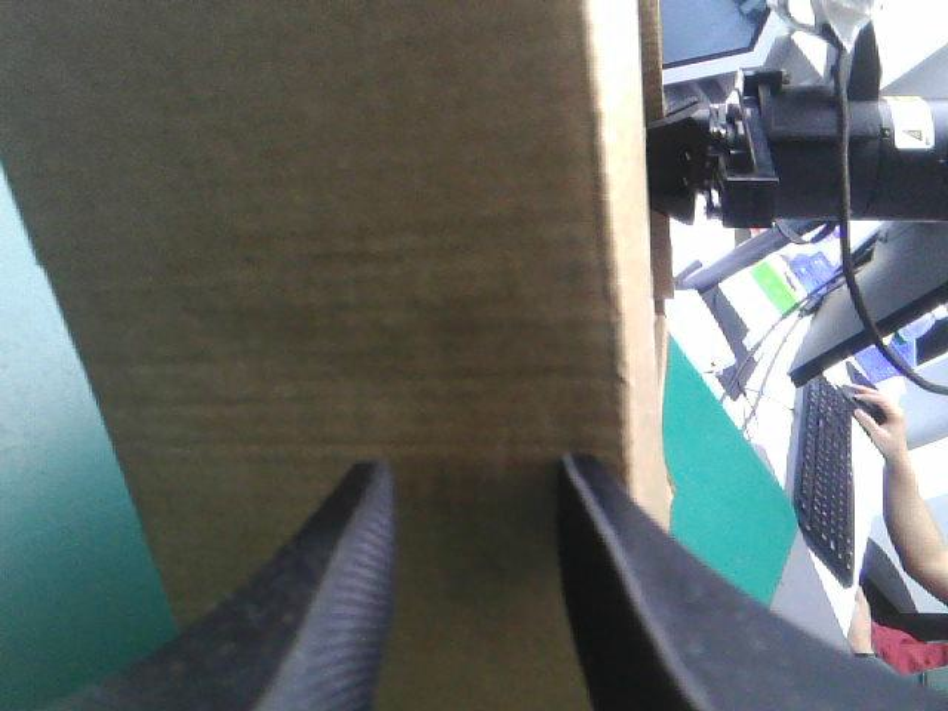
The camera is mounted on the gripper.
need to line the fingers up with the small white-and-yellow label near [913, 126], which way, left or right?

right

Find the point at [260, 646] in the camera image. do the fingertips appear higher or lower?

higher

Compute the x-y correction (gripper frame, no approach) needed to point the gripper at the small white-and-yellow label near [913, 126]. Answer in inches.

right by 8.2 in; up by 1.3 in

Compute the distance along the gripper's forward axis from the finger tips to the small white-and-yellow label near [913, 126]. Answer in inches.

~9.9 in

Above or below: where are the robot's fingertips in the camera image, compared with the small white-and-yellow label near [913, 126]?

below

